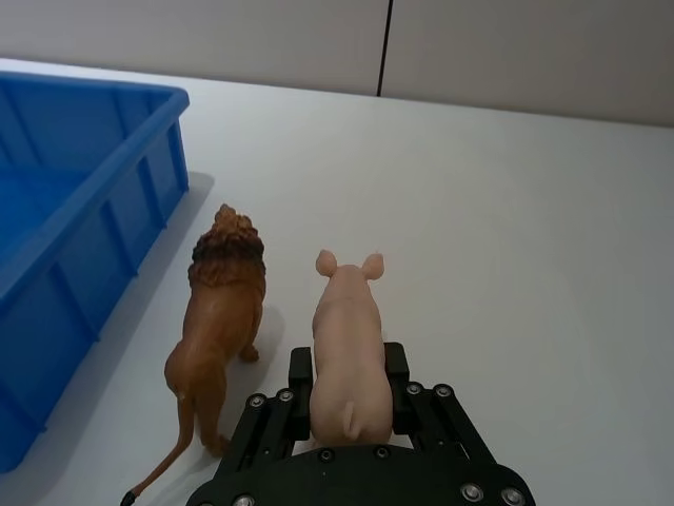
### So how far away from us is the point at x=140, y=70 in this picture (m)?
0.502 m

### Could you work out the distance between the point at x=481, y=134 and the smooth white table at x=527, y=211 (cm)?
13.4 cm

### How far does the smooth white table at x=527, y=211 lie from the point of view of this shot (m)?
0.341 m

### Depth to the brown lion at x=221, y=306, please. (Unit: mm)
173 mm

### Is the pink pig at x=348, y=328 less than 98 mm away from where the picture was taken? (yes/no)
no

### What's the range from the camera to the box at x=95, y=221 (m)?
0.198 m

